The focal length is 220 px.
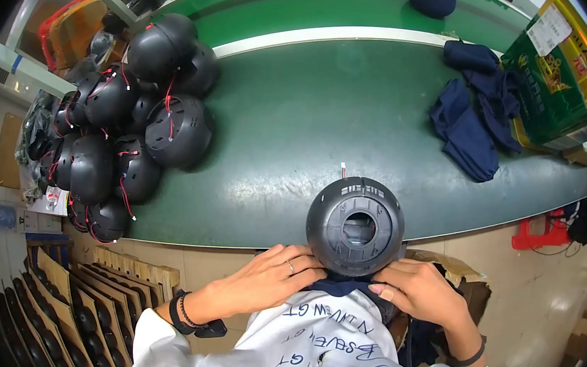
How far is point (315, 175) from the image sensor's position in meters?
0.348

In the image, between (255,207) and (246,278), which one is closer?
(246,278)

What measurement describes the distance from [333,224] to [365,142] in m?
0.164

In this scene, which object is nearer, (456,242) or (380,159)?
(380,159)

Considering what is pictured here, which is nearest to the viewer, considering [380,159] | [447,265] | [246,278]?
[246,278]

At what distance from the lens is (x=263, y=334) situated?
333 mm

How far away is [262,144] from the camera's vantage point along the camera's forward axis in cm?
37.2

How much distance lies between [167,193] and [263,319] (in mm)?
313

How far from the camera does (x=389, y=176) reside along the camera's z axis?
0.330 metres

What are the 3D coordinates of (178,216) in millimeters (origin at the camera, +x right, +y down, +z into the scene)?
(-226, 65, 386)

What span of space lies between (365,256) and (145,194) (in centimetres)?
41.6

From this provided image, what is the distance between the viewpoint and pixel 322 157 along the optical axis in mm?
351

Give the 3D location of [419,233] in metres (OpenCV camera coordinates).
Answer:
(0.208, 0.081, 0.313)

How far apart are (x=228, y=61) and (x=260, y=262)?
0.389 m

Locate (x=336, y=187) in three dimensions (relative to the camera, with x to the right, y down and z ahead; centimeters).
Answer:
(5.3, 0.5, 27.0)

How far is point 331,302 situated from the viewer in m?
0.381

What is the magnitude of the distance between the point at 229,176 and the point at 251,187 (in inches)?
1.88

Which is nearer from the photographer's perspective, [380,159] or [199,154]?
[380,159]

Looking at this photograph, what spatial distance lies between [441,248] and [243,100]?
117.5 cm

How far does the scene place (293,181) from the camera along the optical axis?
354mm

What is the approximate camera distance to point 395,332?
1.683 ft

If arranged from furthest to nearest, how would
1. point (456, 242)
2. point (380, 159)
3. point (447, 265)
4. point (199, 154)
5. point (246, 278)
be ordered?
point (456, 242), point (447, 265), point (199, 154), point (380, 159), point (246, 278)

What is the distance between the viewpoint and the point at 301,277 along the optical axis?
0.264m
